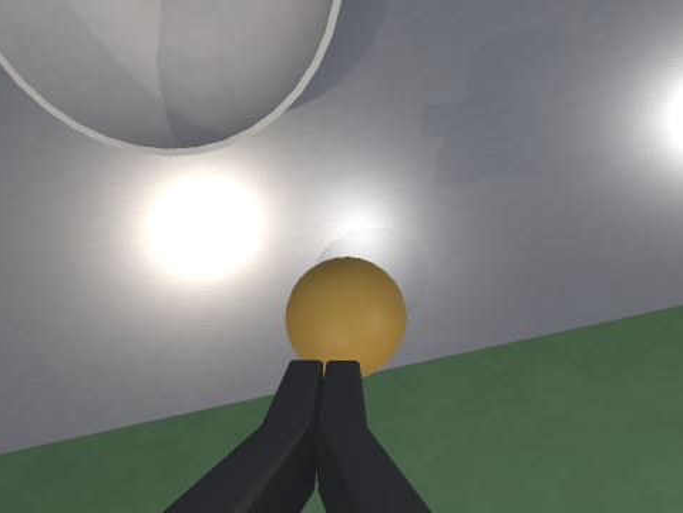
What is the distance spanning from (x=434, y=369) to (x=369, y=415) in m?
0.144

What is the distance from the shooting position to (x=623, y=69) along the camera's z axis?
9.00 inches

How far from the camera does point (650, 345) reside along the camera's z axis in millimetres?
651

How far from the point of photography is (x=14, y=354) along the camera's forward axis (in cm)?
29.3

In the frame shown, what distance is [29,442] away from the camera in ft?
1.034

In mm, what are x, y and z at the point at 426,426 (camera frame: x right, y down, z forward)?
(121, 243, 619)

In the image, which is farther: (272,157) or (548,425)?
(548,425)

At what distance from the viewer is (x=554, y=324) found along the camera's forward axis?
0.276m

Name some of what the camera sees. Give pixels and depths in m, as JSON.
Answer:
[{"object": "ball", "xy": [346, 314], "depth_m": 0.209}]

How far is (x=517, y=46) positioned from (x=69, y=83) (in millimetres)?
220

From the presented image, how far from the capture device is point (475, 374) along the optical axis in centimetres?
70.0

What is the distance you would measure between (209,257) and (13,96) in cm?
13.3

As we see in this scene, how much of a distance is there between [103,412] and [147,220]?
0.471ft

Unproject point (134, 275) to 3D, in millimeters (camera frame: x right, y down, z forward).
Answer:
(-127, 12, 274)

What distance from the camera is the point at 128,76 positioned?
22.3 centimetres

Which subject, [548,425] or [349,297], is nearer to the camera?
[349,297]

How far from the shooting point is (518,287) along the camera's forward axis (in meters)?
0.269
